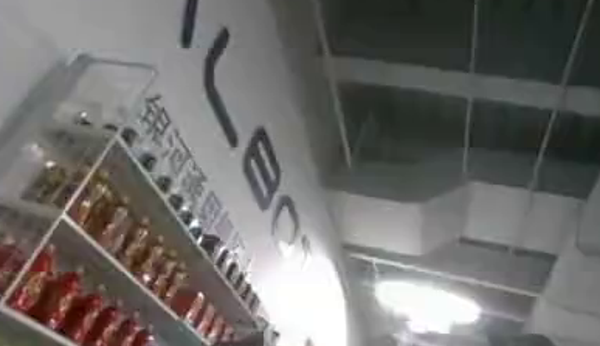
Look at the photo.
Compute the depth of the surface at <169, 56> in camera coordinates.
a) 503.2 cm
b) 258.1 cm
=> b
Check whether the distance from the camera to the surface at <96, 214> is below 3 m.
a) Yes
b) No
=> a
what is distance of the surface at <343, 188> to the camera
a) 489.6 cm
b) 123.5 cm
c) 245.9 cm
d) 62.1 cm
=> a
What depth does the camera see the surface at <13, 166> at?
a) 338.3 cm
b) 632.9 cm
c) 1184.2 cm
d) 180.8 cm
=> d
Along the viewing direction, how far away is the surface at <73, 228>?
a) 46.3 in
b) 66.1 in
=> b
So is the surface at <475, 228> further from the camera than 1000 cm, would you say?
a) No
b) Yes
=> a
